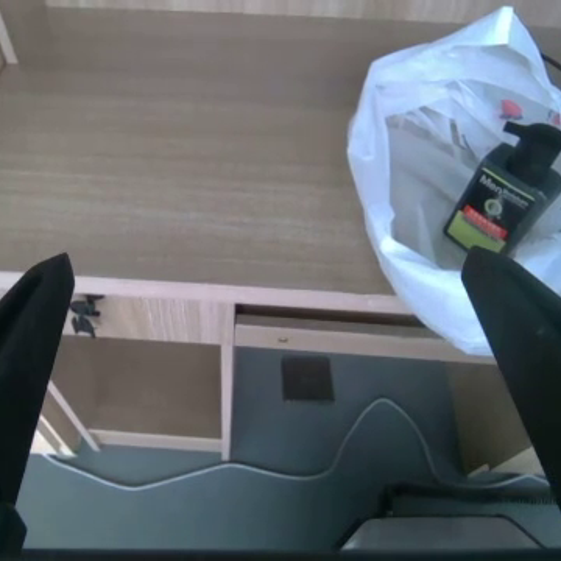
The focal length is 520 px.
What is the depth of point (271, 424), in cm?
111.6
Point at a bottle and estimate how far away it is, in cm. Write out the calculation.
Position in the image: (515, 187)
Endpoints: (479, 168), (543, 209)
Apparent size = sqrt((543 - 479)**2 + (209 - 168)**2) = 76 px
Physical size ~ 6.0 cm
Distance = focal length * physical size / apparent size = 520 * 6.0 / 76 = 41.1 cm
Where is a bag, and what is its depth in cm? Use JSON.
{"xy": [455, 84], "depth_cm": 56.1}
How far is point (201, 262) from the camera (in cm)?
48.5
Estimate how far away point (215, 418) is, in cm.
101.1
